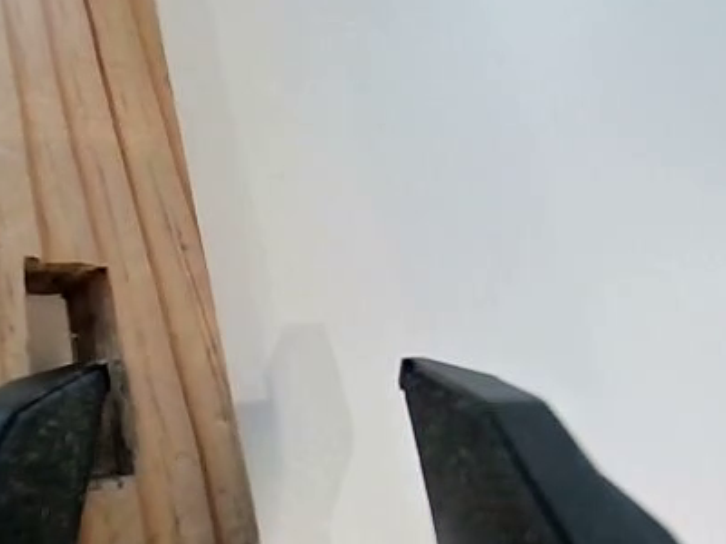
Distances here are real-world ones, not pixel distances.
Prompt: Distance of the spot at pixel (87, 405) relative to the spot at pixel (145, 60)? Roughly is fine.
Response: 88 millimeters

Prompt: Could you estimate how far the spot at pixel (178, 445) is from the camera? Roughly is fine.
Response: 97 millimeters

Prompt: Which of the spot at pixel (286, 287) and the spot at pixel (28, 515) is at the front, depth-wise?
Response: the spot at pixel (28, 515)

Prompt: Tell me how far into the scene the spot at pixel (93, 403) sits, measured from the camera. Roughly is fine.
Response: 88 millimeters

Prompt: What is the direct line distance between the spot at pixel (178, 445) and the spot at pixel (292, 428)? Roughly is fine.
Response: 32 millimeters

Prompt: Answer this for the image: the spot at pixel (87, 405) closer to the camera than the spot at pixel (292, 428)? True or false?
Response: true

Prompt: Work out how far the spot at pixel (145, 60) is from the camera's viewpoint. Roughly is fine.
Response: 134 millimeters

